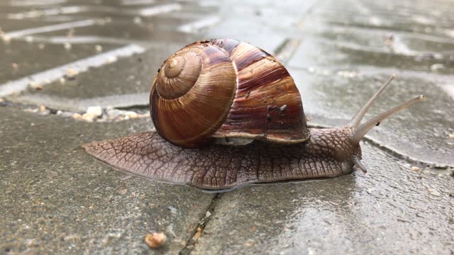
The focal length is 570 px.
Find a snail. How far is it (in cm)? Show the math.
Location: (235, 124)
Edges: (88, 144), (423, 98)
Size in pixels = sqrt((423 - 88)^2 + (144 - 98)^2) = 338 px
Physical size: about 8.9 cm
Depth = focal length * physical size / size in pixels = 570 * 8.9 / 338 = 15.0 cm
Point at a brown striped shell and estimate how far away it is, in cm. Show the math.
Location: (225, 95)
Edges: (151, 88), (301, 104)
Size in pixels = sqrt((301 - 151)^2 + (104 - 88)^2) = 151 px
Physical size: about 4.0 cm
Depth = focal length * physical size / size in pixels = 570 * 4.0 / 151 = 15.1 cm
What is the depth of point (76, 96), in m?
0.193
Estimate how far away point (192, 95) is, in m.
0.151
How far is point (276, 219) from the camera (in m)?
0.131
